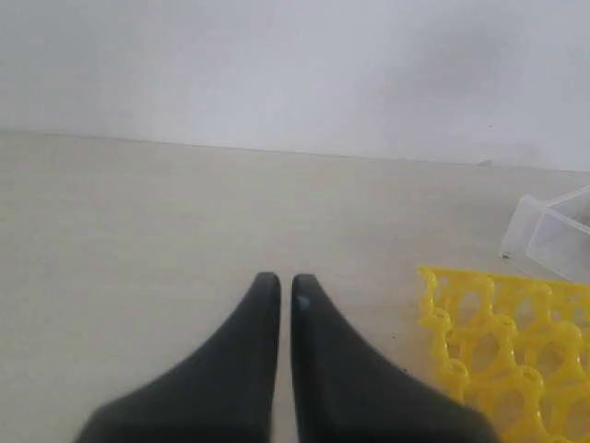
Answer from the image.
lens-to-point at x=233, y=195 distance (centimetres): 56.2
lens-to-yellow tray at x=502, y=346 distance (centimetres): 31.4
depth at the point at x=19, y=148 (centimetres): 61.9
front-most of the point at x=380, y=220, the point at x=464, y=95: point at x=380, y=220
